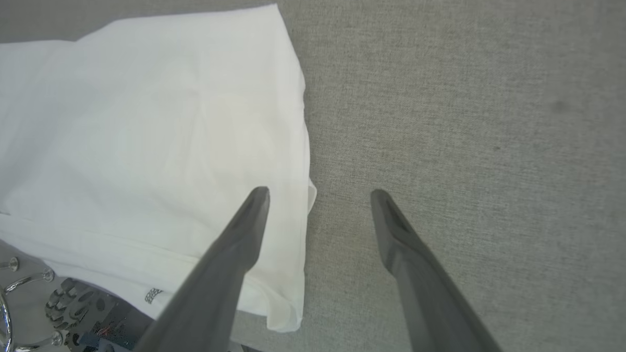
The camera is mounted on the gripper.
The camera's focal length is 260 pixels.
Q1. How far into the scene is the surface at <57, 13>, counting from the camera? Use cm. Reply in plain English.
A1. The depth of the surface at <57, 13> is 22.4cm.

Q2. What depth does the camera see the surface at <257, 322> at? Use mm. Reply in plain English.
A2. From the lens, the surface at <257, 322> is about 178mm away.

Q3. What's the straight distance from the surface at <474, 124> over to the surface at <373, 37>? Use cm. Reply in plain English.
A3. As the crow flies, the surface at <474, 124> to the surface at <373, 37> is 7.7cm.

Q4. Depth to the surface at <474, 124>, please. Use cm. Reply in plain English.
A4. The surface at <474, 124> lies at roughly 13.9cm from the camera.

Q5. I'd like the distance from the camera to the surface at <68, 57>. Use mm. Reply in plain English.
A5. Relative to the camera, the surface at <68, 57> sits at a depth of 202mm.

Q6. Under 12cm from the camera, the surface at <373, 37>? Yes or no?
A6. no

